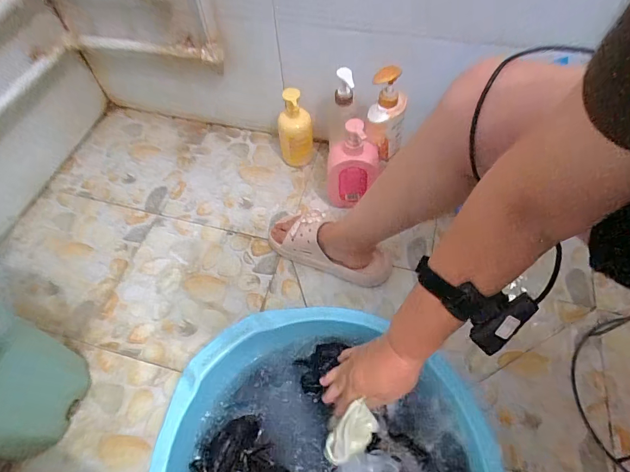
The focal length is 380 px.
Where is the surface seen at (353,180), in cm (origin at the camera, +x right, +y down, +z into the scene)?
(7.9, -11.2, 77.6)

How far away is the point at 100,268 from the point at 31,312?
0.476 feet

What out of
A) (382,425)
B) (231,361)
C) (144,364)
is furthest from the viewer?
(144,364)

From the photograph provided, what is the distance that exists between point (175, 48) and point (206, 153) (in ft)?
0.81

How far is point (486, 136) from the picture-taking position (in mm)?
415

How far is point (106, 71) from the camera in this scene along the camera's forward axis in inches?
36.85

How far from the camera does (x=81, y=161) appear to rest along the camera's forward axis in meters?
0.96

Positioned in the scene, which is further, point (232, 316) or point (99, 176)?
point (99, 176)

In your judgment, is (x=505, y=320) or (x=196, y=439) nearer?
(x=505, y=320)

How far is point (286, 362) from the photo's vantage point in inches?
21.88

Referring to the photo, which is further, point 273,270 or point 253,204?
point 253,204

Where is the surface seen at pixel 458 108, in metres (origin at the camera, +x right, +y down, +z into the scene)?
(0.175, -0.155, 0.465)

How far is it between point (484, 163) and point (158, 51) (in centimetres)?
73.2

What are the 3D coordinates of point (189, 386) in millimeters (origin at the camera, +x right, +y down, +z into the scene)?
(-163, 195, 496)

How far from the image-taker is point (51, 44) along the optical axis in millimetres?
850

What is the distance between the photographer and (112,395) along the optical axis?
653 millimetres

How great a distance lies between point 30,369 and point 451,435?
0.56 metres

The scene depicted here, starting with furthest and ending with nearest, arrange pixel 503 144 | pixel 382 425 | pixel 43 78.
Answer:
pixel 43 78 → pixel 382 425 → pixel 503 144

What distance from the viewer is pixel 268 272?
30.60 inches

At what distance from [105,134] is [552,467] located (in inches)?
46.39

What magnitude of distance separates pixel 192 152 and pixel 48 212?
1.158 ft

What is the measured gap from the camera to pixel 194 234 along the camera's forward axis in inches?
32.78

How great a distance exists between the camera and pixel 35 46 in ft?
2.70
